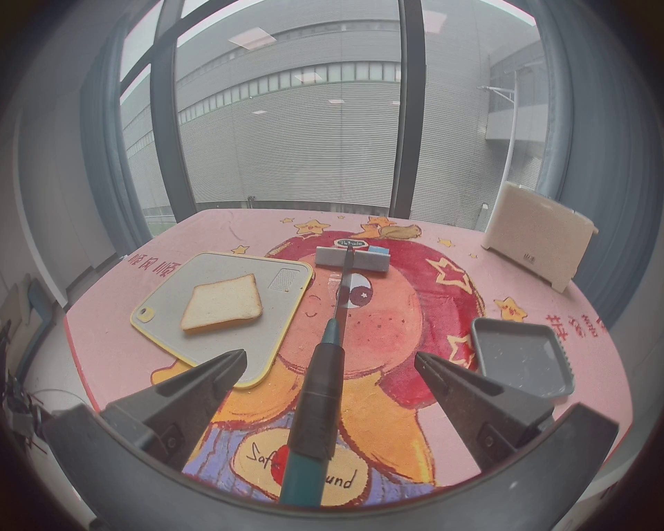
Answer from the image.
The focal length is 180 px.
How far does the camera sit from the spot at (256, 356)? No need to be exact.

approximately 16 cm

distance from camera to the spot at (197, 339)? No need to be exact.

approximately 17 cm

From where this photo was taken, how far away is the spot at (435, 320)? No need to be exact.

approximately 19 cm

